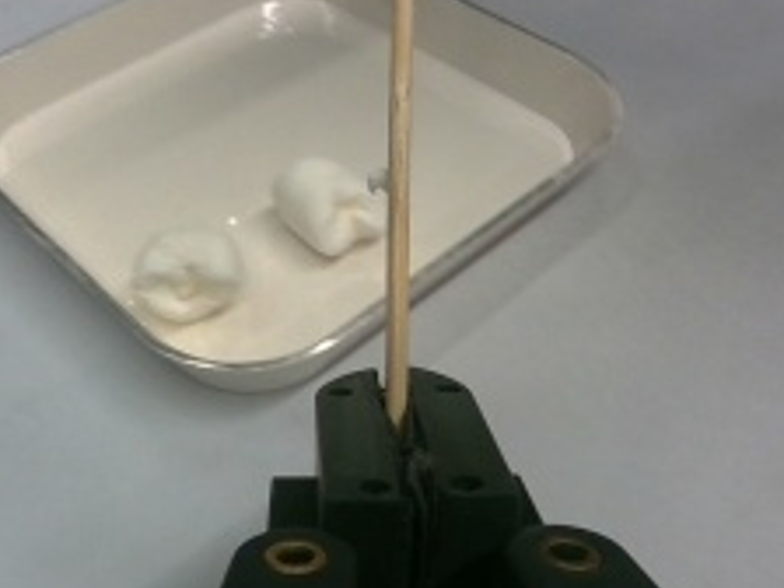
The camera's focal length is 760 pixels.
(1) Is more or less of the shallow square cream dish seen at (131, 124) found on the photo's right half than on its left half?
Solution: Less
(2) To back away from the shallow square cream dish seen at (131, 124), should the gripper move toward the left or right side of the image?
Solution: Right
